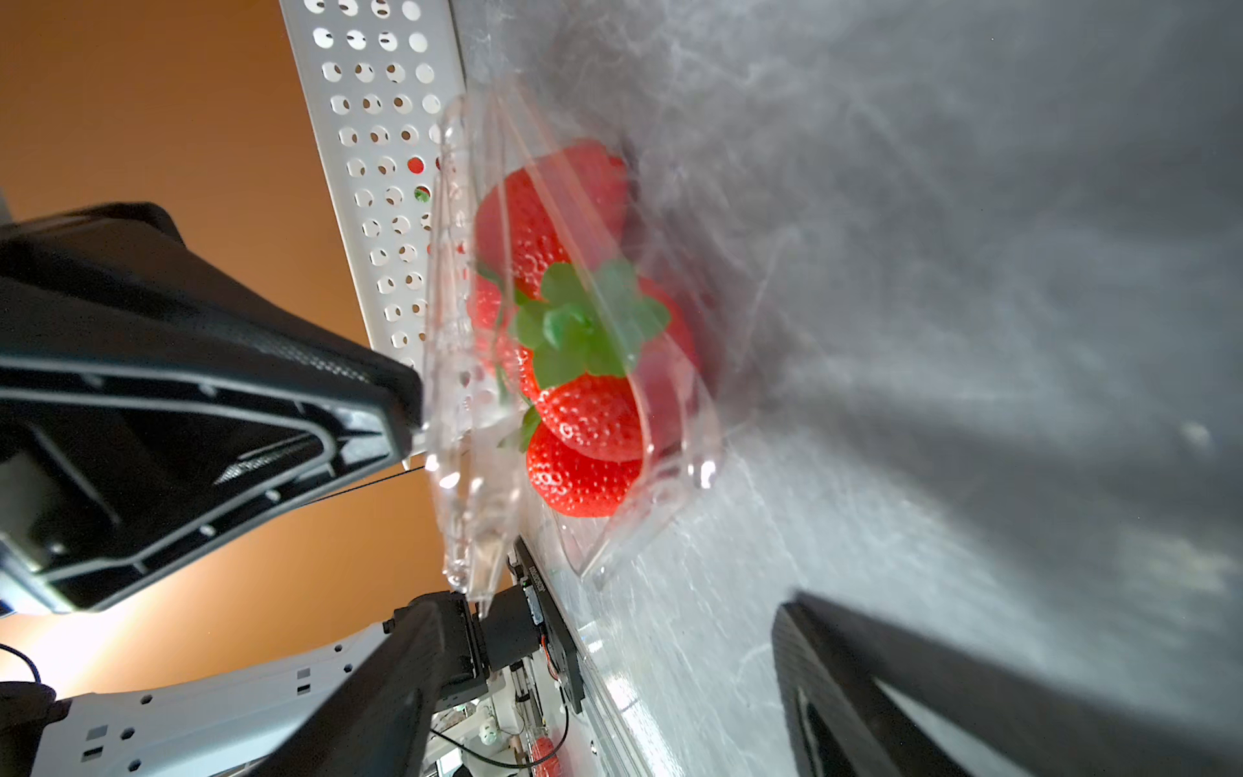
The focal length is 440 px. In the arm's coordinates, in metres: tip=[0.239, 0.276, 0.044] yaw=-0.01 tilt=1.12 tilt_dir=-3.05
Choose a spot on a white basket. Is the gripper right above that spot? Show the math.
White basket: at (377, 57)
Going straight down, the gripper lands at: (740, 564)
Error right in the picture ≈ -0.258 m
Error up in the picture ≈ 0.106 m
Picture right, in the arm's axes = (cos(yaw), sin(yaw)) = (cos(-0.01), sin(-0.01)) = (1.000, -0.010)
Picture up, in the arm's axes = (-sin(yaw), cos(yaw)) = (0.010, 1.000)
Move = error right × picture right + error up × picture up = -0.258 × (1.000, -0.010) + 0.106 × (0.010, 1.000) = (-0.257, 0.109) m
Goal = tip + move = (0.239, 0.276) + (-0.257, 0.109) = (-0.018, 0.385) m
Length of the move = √((-0.257)² + 0.109²) = 0.279 m
Lined up (within 0.02 m)? 0.279 ≥ 0.02, so no
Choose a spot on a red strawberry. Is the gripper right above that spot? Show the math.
Red strawberry: at (580, 484)
Going straight down, the gripper lands at: (740, 564)
Error right in the picture ≈ -0.025 m
Error up in the picture ≈ 0.018 m
Picture right, in the arm's axes = (cos(yaw), sin(yaw)) = (cos(-0.01), sin(-0.01)) = (1.000, -0.010)
Picture up, in the arm's axes = (-sin(yaw), cos(yaw)) = (0.010, 1.000)
Move = error right × picture right + error up × picture up = -0.025 × (1.000, -0.010) + 0.018 × (0.010, 1.000) = (-0.025, 0.018) m
Goal = tip + move = (0.239, 0.276) + (-0.025, 0.018) = (0.214, 0.294) m
Length of the move = √((-0.025)² + 0.018²) = 0.031 m
Lined up (within 0.02 m)? 0.031 ≥ 0.02, so no
